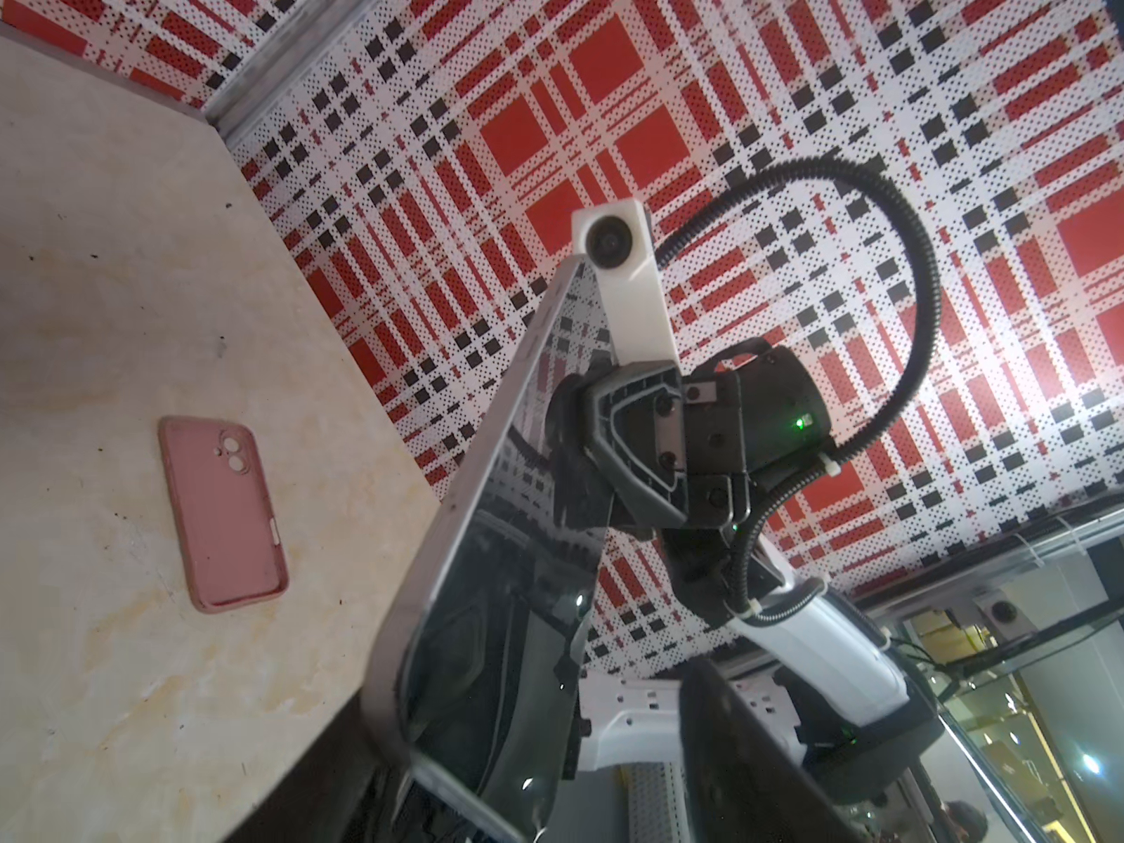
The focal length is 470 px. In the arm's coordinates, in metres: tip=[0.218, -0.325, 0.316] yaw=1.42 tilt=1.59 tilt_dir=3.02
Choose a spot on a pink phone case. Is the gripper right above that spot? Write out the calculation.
Pink phone case: pixel (225, 511)
Spot straight below the gripper: below the picture
Gap right in the picture ≈ -0.029 m
Gap up in the picture ≈ 0.261 m
Picture right, in the arm's axes = (cos(yaw), sin(yaw)) = (cos(1.42), sin(1.42)) = (0.150, 0.989)
Picture up, in the arm's axes = (-sin(yaw), cos(yaw)) = (-0.989, 0.150)
Move = gap right × picture right + gap up × picture up = -0.029 × (0.150, 0.989) + 0.261 × (-0.989, 0.150) = (-0.262, 0.010) m
New position = tip + move = (0.218, -0.325) + (-0.262, 0.010) = (-0.044, -0.315) m
Distance to move = √((-0.262)² + 0.010²) = 0.262 m
Lined up (within 0.02 m)? 0.262 ≥ 0.02, so no
